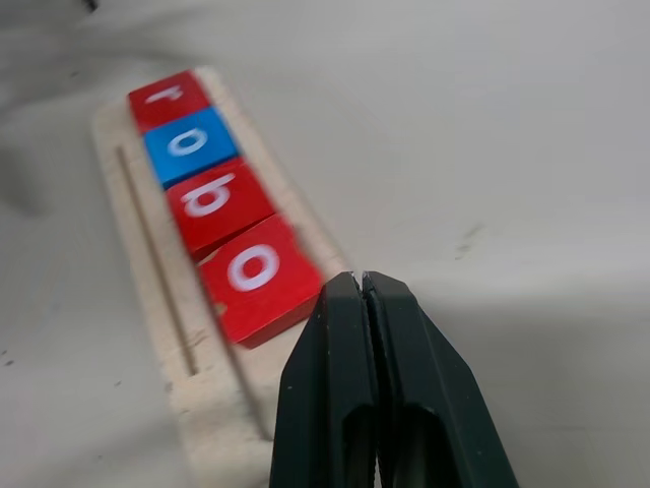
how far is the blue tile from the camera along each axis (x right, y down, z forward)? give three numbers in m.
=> (-0.049, -0.037, 0.152)
